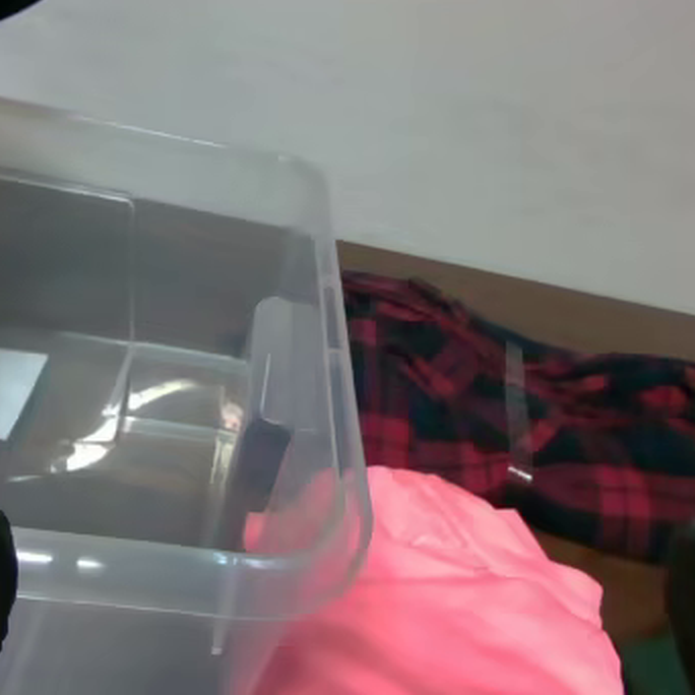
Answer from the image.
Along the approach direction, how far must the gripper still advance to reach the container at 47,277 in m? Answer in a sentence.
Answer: Moving straight along its axis, the tool tip reaches the level of the container at 47,277 after 0.281 meters.
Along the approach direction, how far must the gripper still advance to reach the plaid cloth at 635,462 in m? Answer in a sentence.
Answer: Moving straight along its axis, the tool tip reaches the level of the plaid cloth at 635,462 after 0.228 meters.
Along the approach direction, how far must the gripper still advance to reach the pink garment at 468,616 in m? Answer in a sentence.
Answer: Moving straight along its axis, the tool tip reaches the level of the pink garment at 468,616 after 0.108 meters.
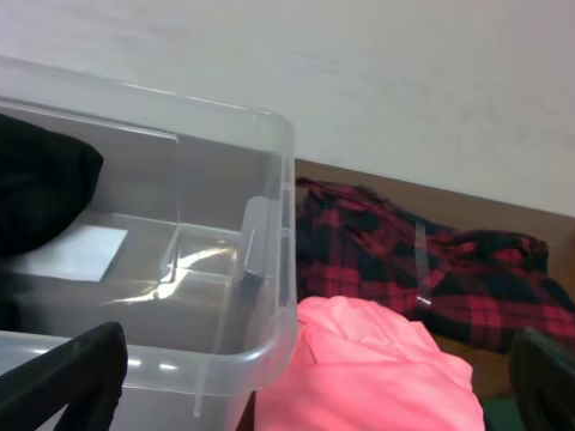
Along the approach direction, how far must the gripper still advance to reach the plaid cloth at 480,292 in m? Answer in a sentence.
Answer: Moving straight along its axis, the tool tip reaches the level of the plaid cloth at 480,292 after 0.225 meters.
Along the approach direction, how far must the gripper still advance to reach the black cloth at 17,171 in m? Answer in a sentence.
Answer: Moving straight along its axis, the tool tip reaches the level of the black cloth at 17,171 after 0.200 meters.
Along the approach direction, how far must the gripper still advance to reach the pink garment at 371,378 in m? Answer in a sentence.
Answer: Moving straight along its axis, the tool tip reaches the level of the pink garment at 371,378 after 0.109 meters.
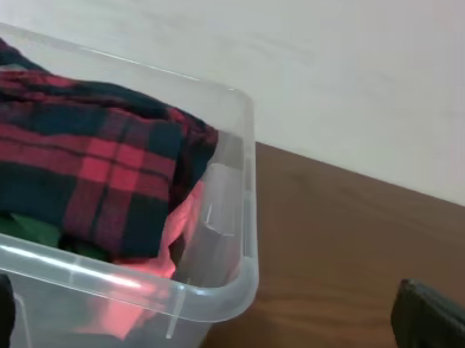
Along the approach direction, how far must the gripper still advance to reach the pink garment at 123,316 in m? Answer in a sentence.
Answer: Moving straight along its axis, the tool tip reaches the level of the pink garment at 123,316 after 0.061 meters.
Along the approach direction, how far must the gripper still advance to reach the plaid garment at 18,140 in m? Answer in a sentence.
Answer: Moving straight along its axis, the tool tip reaches the level of the plaid garment at 18,140 after 0.114 meters.
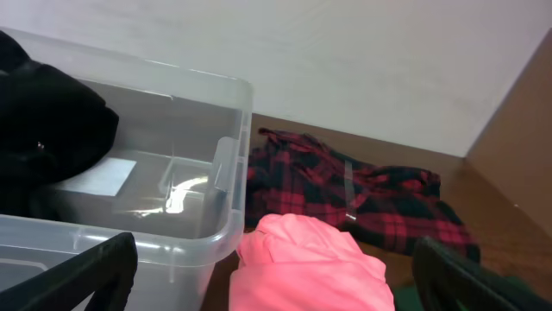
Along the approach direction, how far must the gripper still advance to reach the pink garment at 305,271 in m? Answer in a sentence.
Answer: Moving straight along its axis, the tool tip reaches the level of the pink garment at 305,271 after 0.110 meters.
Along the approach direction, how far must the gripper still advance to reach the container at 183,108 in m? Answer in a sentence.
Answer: Moving straight along its axis, the tool tip reaches the level of the container at 183,108 after 0.281 meters.
